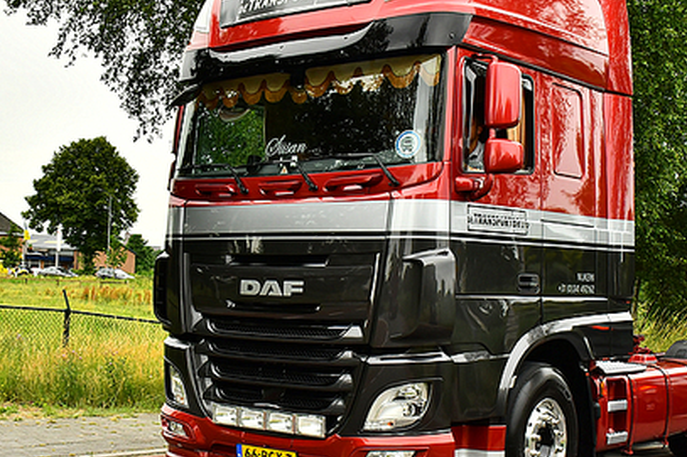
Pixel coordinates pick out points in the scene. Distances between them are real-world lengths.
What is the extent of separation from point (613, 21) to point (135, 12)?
12573 mm

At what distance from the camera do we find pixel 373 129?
6018 mm

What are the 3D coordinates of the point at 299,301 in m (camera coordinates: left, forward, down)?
(0.27, 5.94, 0.45)

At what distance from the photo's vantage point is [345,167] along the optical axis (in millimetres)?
6010

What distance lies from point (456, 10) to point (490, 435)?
2.67 metres

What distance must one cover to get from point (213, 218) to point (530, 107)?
227 cm

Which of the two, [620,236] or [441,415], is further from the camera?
[620,236]

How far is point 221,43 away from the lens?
22.6 feet

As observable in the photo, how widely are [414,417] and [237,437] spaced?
48.6 inches

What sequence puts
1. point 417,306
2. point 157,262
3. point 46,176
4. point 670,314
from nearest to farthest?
point 417,306 → point 157,262 → point 670,314 → point 46,176

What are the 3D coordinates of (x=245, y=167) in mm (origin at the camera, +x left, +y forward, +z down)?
(658, 6481, -408)

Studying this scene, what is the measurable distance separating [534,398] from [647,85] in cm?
1151

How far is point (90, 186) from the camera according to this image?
77883 mm

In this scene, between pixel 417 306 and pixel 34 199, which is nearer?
pixel 417 306

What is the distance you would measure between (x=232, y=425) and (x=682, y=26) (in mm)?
13559

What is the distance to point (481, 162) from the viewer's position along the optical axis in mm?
5988

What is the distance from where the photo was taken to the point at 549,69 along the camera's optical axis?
22.2ft

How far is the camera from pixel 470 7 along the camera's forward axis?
612 centimetres

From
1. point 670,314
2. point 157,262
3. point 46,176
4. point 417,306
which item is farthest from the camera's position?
point 46,176

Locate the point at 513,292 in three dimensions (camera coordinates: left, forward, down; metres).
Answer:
(-1.12, 6.28, 0.42)

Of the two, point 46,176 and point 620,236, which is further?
point 46,176

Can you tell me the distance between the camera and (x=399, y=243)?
571 cm

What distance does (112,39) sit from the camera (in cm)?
1949
